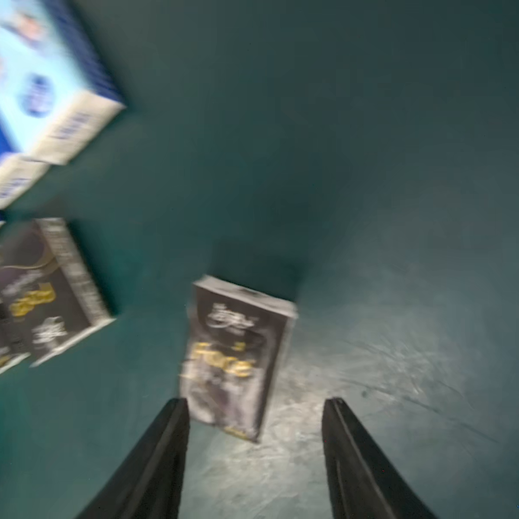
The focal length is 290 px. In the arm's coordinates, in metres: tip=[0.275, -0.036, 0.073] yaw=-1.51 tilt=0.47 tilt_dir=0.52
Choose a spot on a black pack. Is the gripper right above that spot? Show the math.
Black pack: at (240, 321)
Spot straight below the gripper: (260, 377)
Gap right in the image ≈ -0.009 m
Gap up in the image ≈ 0.023 m
Image right, in the arm's axes = (cos(yaw), sin(yaw)) = (cos(-1.51), sin(-1.51)) = (0.061, -0.998)
Image up, in the arm's axes = (-sin(yaw), cos(yaw)) = (0.998, 0.061)
Move = gap right * image right + gap up * image up = -0.009 * (0.061, -0.998) + 0.023 * (0.998, 0.061) = (0.022, 0.010) m
New position = tip + move = (0.275, -0.036) + (0.022, 0.010) = (0.297, -0.026) m
Length of the move = sqrt(0.022^2 + 0.010^2) = 0.024 m
Lined up (within 0.02 m)? 0.024 >= 0.02, so no
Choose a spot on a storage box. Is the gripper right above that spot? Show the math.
Storage box: at (53, 96)
Spot straight below the gripper: (260, 377)
Gap right in the image ≈ -0.099 m
Gap up in the image ≈ 0.119 m
Image right, in the arm's axes = (cos(yaw), sin(yaw)) = (cos(-1.51), sin(-1.51)) = (0.061, -0.998)
Image up, in the arm's axes = (-sin(yaw), cos(yaw)) = (0.998, 0.061)
Move = gap right * image right + gap up * image up = -0.099 * (0.061, -0.998) + 0.119 * (0.998, 0.061) = (0.113, 0.106) m
New position = tip + move = (0.275, -0.036) + (0.113, 0.106) = (0.388, 0.070) m
Length of the move = sqrt(0.113^2 + 0.106^2) = 0.155 m
Lined up (within 0.02 m)? 0.155 >= 0.02, so no
